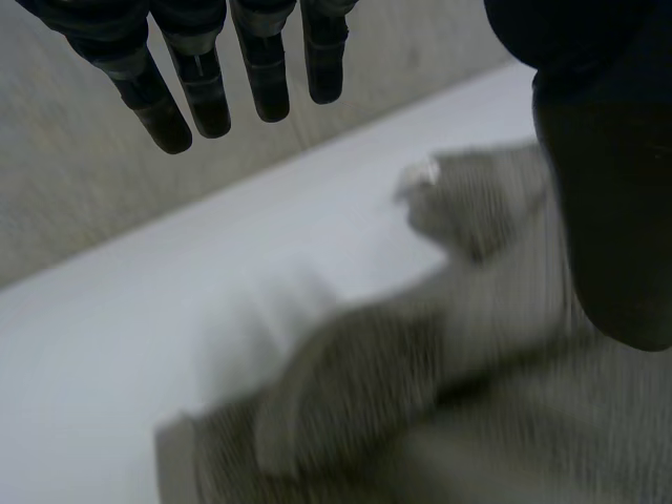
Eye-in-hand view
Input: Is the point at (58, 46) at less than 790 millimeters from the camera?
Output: yes
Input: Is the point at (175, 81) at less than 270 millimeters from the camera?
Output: no
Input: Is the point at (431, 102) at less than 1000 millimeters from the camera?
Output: yes
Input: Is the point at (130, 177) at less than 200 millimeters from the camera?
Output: no
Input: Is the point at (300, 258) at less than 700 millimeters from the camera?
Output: yes
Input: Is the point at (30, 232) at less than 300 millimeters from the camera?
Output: no
